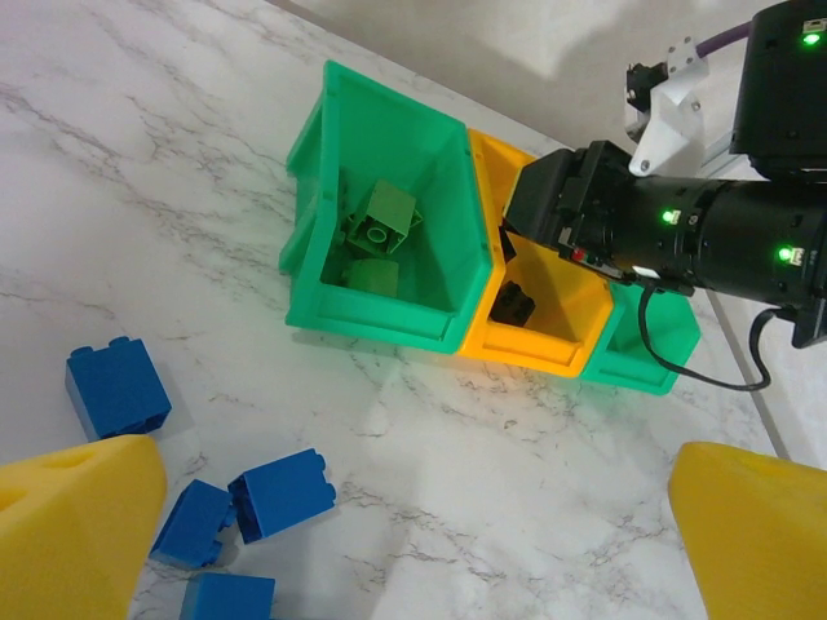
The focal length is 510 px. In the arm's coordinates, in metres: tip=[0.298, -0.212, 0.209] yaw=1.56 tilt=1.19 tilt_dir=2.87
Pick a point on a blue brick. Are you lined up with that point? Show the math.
Blue brick: at (286, 491)
Where the gripper would land, going straight down: (203, 562)
Offset right in the picture ≈ 0.031 m
Offset up in the picture ≈ 0.034 m
Picture right, in the arm's axes = (cos(yaw), sin(yaw)) = (cos(1.56), sin(1.56)) = (0.011, 1.000)
Picture up, in the arm's axes = (-sin(yaw), cos(yaw)) = (-1.000, 0.011)
Move = offset right * picture right + offset up * picture up = 0.031 * (0.011, 1.000) + 0.034 * (-1.000, 0.011) = (-0.034, 0.031) m
Target = tip + move = (0.298, -0.212) + (-0.034, 0.031) = (0.264, -0.181) m
Distance to move = sqrt((-0.034)^2 + 0.031^2) = 0.046 m
Lined up (within 0.02 m)? 0.046 >= 0.02, so no
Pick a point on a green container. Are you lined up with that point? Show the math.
Green container: at (366, 136)
Where the gripper would land, going straight down: (203, 562)
Offset right in the picture ≈ 0.045 m
Offset up in the picture ≈ 0.296 m
Picture right, in the arm's axes = (cos(yaw), sin(yaw)) = (cos(1.56), sin(1.56)) = (0.011, 1.000)
Picture up, in the arm's axes = (-sin(yaw), cos(yaw)) = (-1.000, 0.011)
Move = offset right * picture right + offset up * picture up = 0.045 * (0.011, 1.000) + 0.296 * (-1.000, 0.011) = (-0.296, 0.048) m
Target = tip + move = (0.298, -0.212) + (-0.296, 0.048) = (0.002, -0.164) m
Distance to move = sqrt((-0.296)^2 + 0.048^2) = 0.300 m
Lined up (within 0.02 m)? 0.300 >= 0.02, so no
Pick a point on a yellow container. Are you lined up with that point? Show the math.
Yellow container: at (556, 342)
Where the gripper would land, going straight down: (203, 562)
Offset right in the picture ≈ 0.216 m
Offset up in the picture ≈ 0.167 m
Picture right, in the arm's axes = (cos(yaw), sin(yaw)) = (cos(1.56), sin(1.56)) = (0.011, 1.000)
Picture up, in the arm's axes = (-sin(yaw), cos(yaw)) = (-1.000, 0.011)
Move = offset right * picture right + offset up * picture up = 0.216 * (0.011, 1.000) + 0.167 * (-1.000, 0.011) = (-0.165, 0.218) m
Target = tip + move = (0.298, -0.212) + (-0.165, 0.218) = (0.133, 0.006) m
Distance to move = sqrt((-0.165)^2 + 0.218^2) = 0.273 m
Lined up (within 0.02 m)? 0.273 >= 0.02, so no
